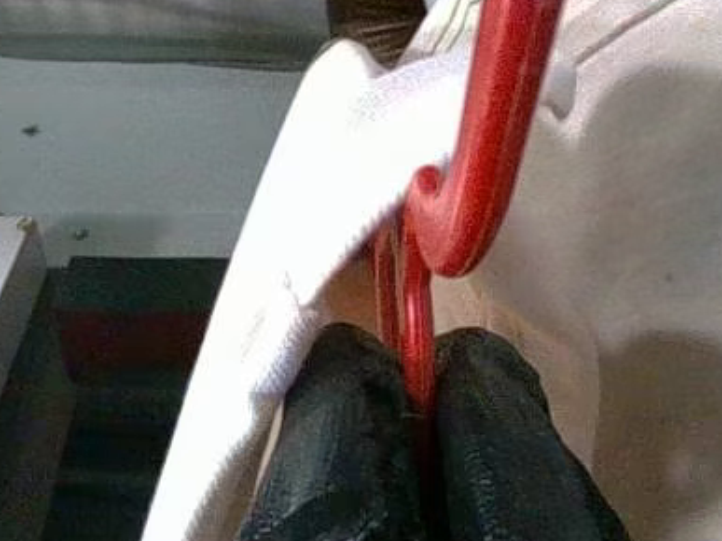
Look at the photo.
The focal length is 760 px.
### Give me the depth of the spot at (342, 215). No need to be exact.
From where the picture was taken, the spot at (342, 215) is about 8 centimeters away.

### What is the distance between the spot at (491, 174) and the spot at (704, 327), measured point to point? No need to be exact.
Between the spot at (491, 174) and the spot at (704, 327), the distance is 7 centimeters.

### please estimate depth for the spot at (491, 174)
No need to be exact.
The spot at (491, 174) appears at a camera distance of 6 centimeters.

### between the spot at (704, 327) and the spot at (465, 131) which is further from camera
Comparing the spot at (465, 131) and the spot at (704, 327), the more distant object is the spot at (704, 327).

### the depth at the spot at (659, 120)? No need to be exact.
The spot at (659, 120) lies at roughly 13 centimeters from the camera.

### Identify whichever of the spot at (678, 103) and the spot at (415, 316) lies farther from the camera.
Out of the spot at (678, 103) and the spot at (415, 316), the one further from the camera is the spot at (678, 103).

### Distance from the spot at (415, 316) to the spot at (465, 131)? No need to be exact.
distance from the spot at (465, 131) to the spot at (415, 316) is roughly 3 centimeters

